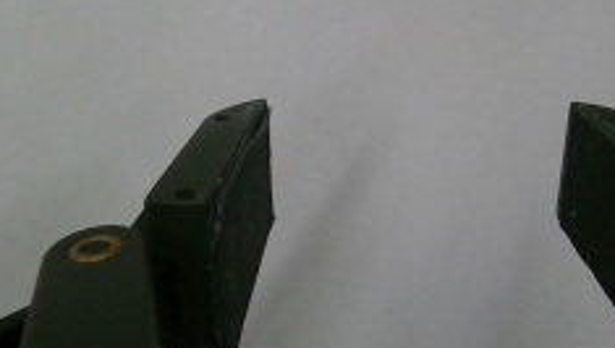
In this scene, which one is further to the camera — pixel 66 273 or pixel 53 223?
pixel 53 223

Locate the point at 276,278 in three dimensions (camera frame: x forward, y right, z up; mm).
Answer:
(161, -8, -29)

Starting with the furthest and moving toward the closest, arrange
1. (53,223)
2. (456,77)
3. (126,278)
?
(456,77) > (53,223) > (126,278)

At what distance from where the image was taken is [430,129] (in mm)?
177

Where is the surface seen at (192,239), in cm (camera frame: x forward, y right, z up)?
(7.6, -1.5, -0.8)

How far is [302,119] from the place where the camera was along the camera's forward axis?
0.572 ft

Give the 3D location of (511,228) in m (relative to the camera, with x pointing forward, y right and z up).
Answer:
(0.170, 0.063, -0.017)

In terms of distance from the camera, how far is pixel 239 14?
0.183 meters

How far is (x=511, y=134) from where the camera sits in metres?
0.179

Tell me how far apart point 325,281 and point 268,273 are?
0.053ft

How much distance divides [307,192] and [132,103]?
0.058 metres

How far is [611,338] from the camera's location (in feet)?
0.536

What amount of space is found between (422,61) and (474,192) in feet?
0.152

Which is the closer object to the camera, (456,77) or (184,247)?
(184,247)

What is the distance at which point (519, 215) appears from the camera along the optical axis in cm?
17.2

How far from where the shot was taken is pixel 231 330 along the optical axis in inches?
3.33

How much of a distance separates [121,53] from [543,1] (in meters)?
0.145

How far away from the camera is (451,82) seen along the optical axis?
183 mm

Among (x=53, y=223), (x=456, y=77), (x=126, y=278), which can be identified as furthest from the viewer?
(x=456, y=77)

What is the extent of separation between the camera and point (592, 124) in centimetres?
9.0

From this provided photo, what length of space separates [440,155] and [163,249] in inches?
4.57

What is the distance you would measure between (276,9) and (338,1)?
21 millimetres

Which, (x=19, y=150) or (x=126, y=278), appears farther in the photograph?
(x=19, y=150)
